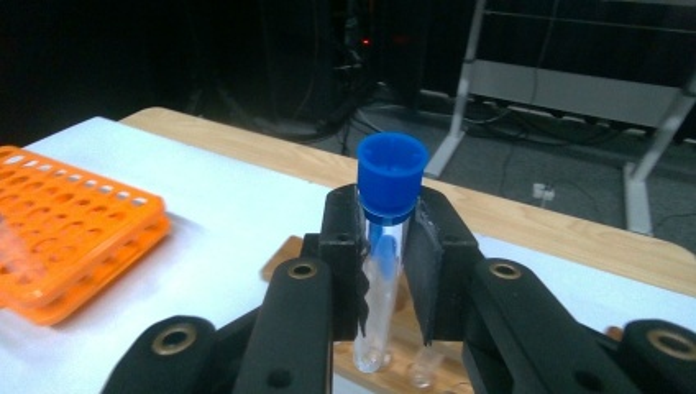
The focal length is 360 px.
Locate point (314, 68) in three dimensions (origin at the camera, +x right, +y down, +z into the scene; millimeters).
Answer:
(-134, -538, 1480)

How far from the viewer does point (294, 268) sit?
0.231ft

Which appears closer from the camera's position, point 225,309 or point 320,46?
point 225,309

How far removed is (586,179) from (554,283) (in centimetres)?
144.8

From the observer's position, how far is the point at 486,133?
1.78m

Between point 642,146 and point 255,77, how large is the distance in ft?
6.00

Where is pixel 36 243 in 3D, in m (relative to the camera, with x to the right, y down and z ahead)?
(-0.246, 0.037, 0.281)

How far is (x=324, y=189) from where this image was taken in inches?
16.30

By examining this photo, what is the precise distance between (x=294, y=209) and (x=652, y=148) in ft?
5.02

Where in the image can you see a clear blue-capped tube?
(381, 247)

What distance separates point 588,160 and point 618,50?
479 millimetres

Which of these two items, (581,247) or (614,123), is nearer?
(581,247)

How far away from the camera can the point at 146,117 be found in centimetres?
60.5

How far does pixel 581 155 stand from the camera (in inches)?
64.41

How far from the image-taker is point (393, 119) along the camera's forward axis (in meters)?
1.94

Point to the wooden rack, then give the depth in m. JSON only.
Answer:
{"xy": [411, 345], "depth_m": 0.248}

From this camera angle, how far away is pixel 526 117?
75.73 inches

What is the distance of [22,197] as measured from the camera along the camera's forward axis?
1.070 ft

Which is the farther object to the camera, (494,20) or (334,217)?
(494,20)
